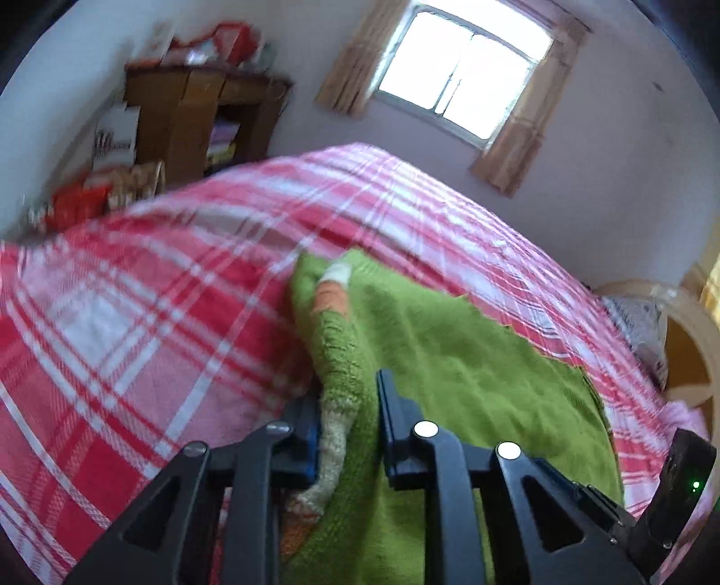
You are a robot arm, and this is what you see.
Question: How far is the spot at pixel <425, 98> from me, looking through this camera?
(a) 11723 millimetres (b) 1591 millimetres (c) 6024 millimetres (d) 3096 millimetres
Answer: b

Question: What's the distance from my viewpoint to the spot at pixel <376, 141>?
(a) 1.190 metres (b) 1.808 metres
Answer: b

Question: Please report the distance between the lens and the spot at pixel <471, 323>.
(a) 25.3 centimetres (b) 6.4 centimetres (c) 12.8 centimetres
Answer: a

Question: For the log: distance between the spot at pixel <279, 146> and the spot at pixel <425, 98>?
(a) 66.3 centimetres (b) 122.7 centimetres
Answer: b

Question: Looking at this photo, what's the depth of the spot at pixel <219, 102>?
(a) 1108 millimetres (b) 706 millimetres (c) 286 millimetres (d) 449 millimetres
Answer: a

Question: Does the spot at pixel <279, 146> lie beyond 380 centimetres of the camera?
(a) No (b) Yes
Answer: a

